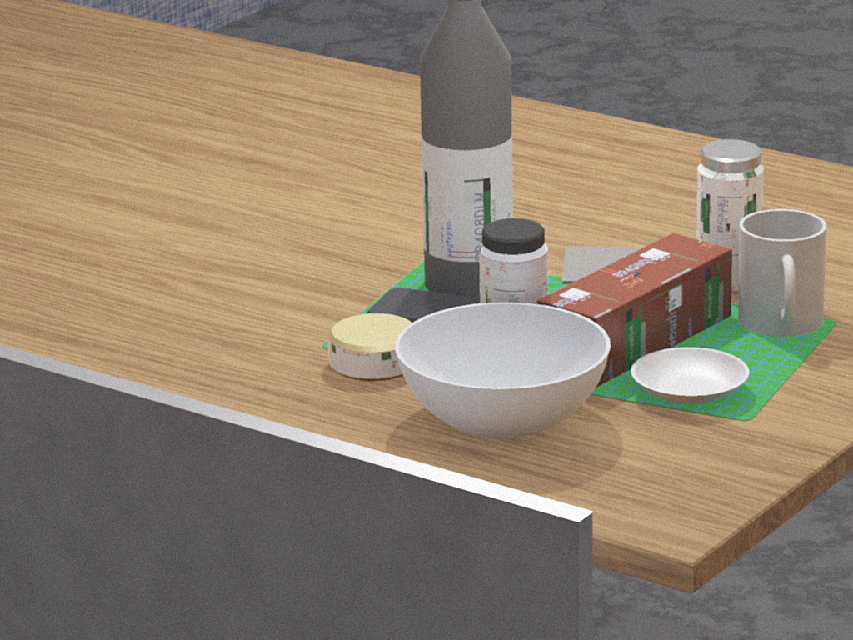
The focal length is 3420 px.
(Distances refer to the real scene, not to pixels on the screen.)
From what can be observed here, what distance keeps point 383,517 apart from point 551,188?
0.94 meters

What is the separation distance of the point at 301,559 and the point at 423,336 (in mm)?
373

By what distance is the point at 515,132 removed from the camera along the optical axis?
12.356ft

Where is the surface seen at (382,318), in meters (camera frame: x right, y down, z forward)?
(-0.041, -0.001, 3.203)

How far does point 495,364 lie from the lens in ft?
10.28

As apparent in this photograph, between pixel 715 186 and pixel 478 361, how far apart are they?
0.32 meters

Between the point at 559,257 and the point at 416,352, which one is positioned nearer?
the point at 416,352

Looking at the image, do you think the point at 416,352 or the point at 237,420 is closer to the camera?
the point at 237,420

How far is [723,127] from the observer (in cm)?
596.3

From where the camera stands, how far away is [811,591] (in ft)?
14.35

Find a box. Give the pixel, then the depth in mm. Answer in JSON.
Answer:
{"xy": [652, 297], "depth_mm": 3169}

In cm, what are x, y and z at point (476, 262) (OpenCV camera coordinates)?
(4.9, -5.5, 331.7)

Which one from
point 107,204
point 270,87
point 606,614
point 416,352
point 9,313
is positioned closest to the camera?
point 416,352

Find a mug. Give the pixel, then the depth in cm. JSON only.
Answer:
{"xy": [781, 272], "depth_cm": 320.8}

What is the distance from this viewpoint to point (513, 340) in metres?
3.14

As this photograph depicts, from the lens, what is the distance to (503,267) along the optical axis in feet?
10.28

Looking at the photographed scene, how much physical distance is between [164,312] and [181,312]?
16 millimetres

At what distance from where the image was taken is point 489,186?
10.795 feet

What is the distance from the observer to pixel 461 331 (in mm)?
3132
